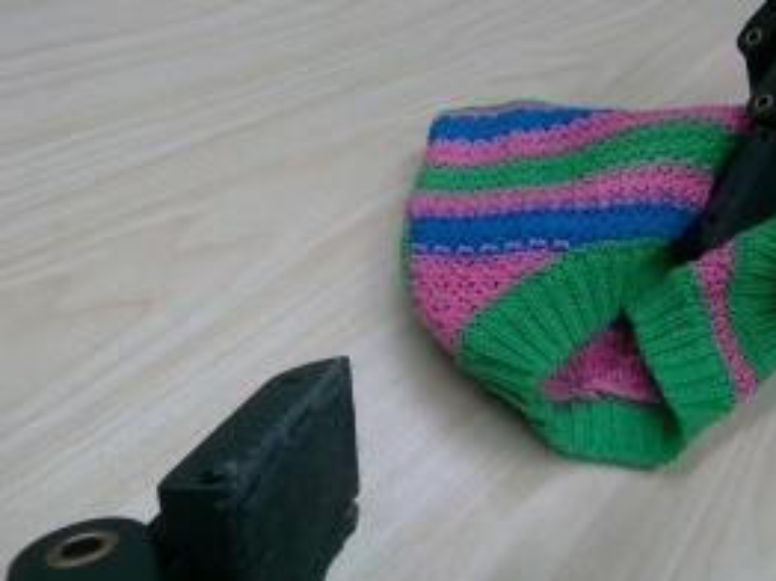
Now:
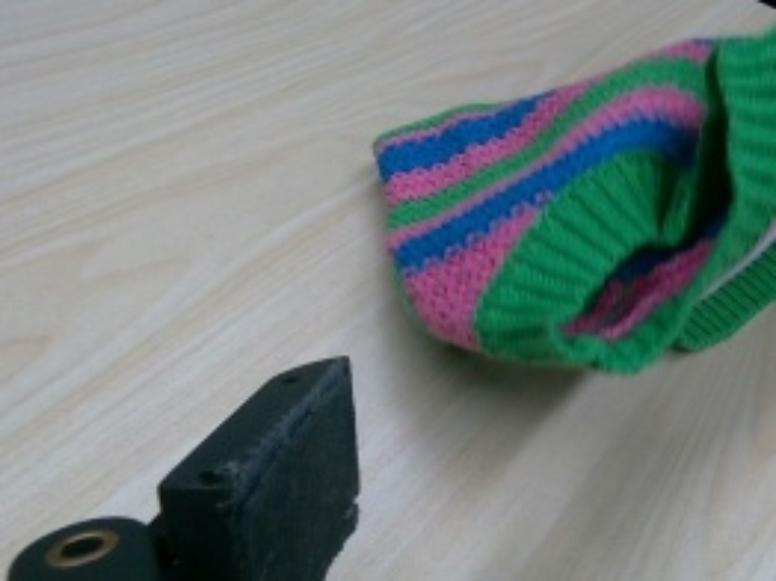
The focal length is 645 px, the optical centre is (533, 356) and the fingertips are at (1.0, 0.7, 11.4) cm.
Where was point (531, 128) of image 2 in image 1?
[576, 135]
